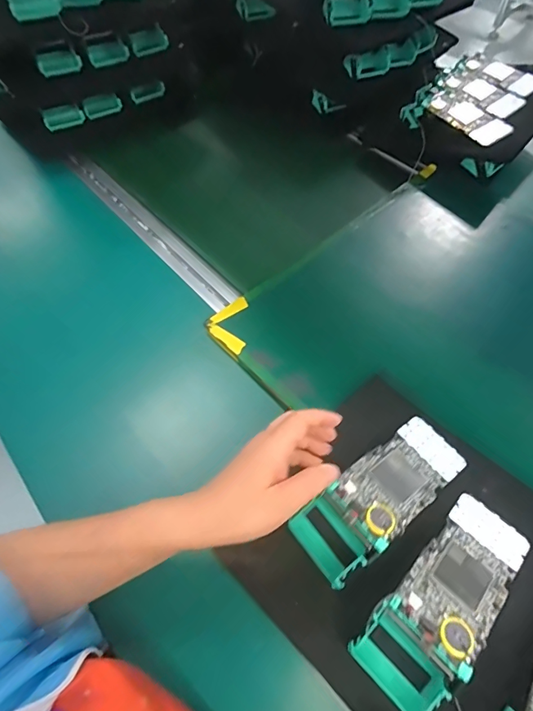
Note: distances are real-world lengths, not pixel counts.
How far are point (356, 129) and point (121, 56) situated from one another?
0.46m

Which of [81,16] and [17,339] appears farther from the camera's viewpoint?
[17,339]

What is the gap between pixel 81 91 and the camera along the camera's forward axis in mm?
767

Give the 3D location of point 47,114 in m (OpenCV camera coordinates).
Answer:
(-0.402, -0.442, 0.750)

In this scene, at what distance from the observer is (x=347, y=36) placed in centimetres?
75.9

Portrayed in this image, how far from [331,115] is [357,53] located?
0.11m

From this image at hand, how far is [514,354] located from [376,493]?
43.8 cm

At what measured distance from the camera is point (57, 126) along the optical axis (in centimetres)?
77.6

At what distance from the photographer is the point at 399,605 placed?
32.1 cm

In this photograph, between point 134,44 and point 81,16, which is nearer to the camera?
point 81,16

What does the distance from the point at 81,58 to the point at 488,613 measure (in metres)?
0.99

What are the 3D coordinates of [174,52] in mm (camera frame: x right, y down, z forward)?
(-186, -611, 825)

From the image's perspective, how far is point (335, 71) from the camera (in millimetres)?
798

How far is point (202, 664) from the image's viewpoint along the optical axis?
362mm

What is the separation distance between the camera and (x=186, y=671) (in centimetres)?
35.8

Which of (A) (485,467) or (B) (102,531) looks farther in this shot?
(A) (485,467)

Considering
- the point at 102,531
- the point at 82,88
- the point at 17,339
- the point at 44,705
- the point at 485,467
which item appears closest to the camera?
the point at 44,705

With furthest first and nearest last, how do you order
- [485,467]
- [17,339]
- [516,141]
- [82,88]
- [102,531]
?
[17,339] → [82,88] → [516,141] → [485,467] → [102,531]

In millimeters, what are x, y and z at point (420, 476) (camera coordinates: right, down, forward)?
(146, 115, 389)

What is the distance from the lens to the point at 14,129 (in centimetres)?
82.4

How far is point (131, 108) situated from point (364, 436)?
79.8 centimetres

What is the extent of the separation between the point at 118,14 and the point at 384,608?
979mm

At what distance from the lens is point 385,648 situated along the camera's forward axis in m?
0.35
